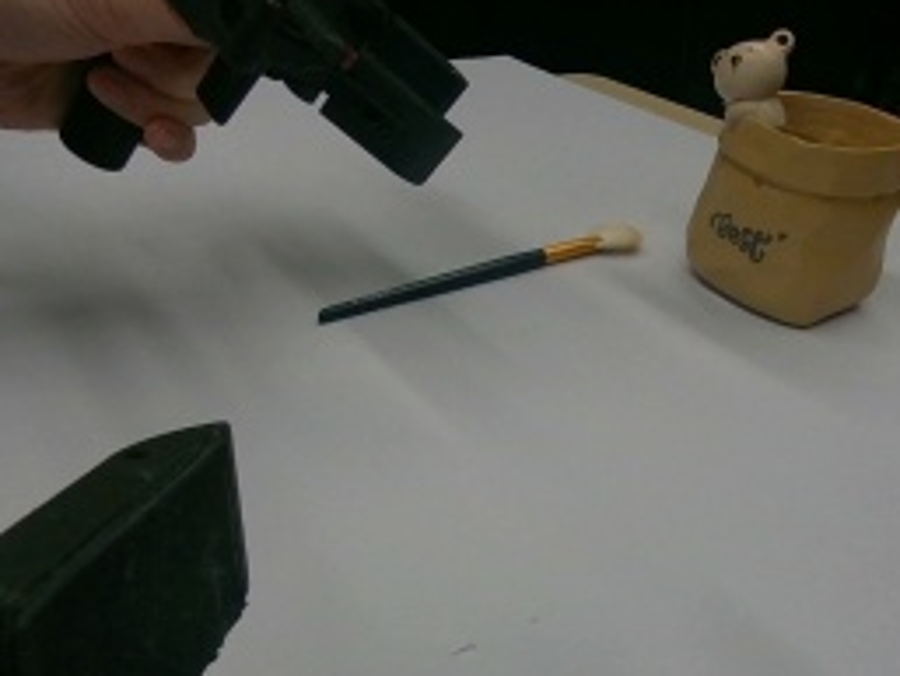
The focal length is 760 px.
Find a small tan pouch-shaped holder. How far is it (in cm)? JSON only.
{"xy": [807, 183], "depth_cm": 28.7}
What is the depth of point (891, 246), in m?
0.400
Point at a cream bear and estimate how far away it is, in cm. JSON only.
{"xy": [751, 64], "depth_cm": 29.2}
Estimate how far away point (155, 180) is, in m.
0.405
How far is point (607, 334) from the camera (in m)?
0.307
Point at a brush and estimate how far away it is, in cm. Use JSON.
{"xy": [614, 236], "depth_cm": 36.8}
